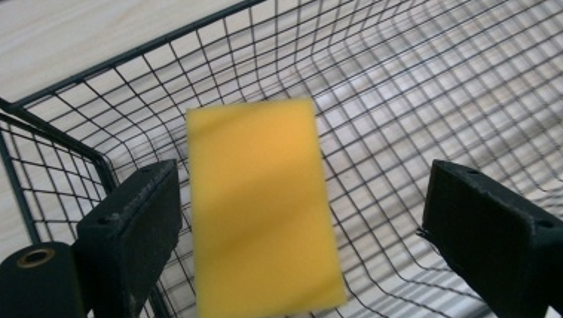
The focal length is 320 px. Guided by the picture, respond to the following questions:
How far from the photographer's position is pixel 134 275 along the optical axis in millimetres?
66

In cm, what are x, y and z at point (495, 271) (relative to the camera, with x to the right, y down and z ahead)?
(4.7, 2.4, 7.1)

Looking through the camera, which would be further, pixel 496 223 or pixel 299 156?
pixel 299 156

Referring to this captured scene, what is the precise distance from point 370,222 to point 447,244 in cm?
10.7

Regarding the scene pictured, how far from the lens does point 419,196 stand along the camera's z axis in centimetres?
19.7

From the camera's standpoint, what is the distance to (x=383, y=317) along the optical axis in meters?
0.181

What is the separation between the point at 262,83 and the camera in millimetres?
213

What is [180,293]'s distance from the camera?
18.2 cm

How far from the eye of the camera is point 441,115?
21.0 centimetres

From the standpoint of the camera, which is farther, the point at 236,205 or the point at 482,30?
the point at 482,30

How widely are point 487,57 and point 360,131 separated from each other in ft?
0.349

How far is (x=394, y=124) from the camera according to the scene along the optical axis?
0.682 ft

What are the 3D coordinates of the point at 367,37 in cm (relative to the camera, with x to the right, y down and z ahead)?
(5.9, -8.4, 22.3)

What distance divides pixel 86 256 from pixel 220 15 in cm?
11.6

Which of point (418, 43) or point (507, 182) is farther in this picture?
point (418, 43)

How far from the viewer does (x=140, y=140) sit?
0.662 feet

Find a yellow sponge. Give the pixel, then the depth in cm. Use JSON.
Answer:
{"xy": [260, 207], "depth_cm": 15.4}

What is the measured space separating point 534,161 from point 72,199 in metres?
0.286
